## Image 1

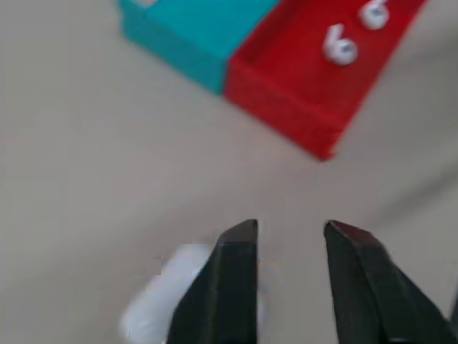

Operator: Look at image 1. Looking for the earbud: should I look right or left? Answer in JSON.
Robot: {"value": "right"}
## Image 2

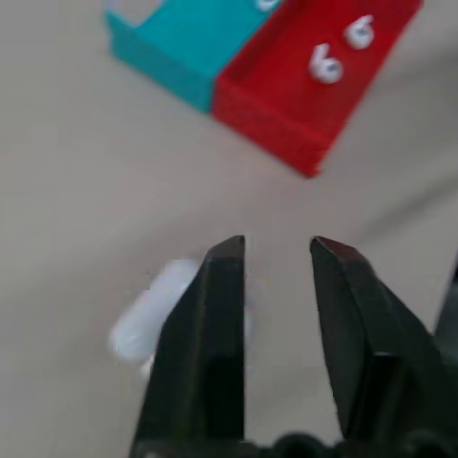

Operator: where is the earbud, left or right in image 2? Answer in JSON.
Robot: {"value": "right"}
